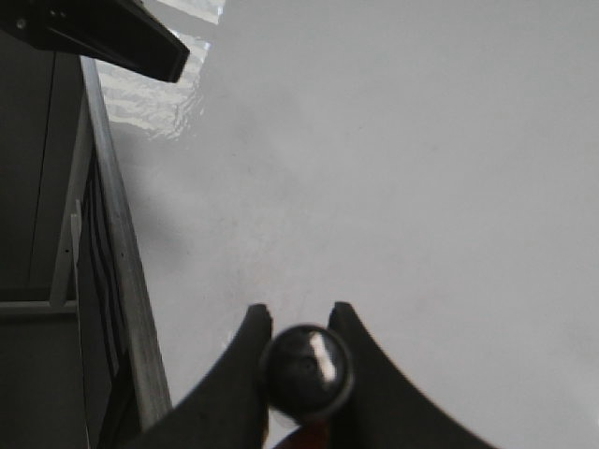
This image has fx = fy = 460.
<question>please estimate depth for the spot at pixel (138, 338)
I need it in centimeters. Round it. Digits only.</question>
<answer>32</answer>
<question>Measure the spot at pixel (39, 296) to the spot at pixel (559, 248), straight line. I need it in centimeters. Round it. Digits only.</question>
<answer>124</answer>
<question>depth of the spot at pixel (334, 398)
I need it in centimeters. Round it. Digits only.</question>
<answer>8</answer>
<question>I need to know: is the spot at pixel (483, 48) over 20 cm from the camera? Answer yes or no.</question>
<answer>Yes</answer>
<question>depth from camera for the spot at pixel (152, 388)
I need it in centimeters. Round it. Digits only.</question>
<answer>29</answer>
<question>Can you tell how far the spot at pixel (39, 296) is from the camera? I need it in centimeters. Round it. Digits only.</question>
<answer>119</answer>
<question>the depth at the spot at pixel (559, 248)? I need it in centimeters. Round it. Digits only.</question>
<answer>28</answer>
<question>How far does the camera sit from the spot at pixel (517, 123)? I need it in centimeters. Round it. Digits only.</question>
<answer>35</answer>
